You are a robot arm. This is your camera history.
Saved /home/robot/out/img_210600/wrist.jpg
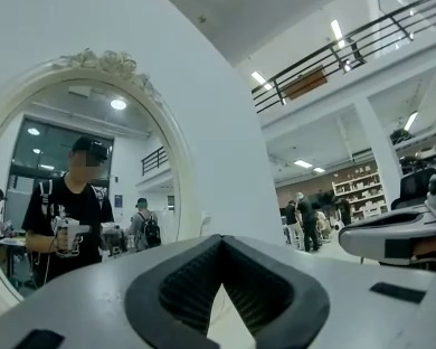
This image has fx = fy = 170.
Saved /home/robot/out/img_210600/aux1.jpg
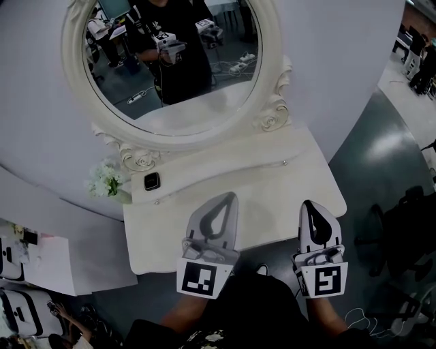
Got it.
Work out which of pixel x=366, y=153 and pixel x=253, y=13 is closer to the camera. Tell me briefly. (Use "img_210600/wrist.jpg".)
Closer: pixel x=253, y=13
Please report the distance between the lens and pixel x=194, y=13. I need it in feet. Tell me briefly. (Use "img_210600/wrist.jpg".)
About 10.1ft from the camera.
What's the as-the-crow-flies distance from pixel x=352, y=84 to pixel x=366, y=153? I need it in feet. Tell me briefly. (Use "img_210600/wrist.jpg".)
Best guess: 12.3ft.
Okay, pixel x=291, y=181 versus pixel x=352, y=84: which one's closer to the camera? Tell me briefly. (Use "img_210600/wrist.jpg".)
Should be pixel x=352, y=84.
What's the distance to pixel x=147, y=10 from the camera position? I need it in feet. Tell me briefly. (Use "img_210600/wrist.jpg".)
1.7ft, roughly.
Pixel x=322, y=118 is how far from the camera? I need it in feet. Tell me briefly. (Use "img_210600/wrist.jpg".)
About 7.7ft from the camera.
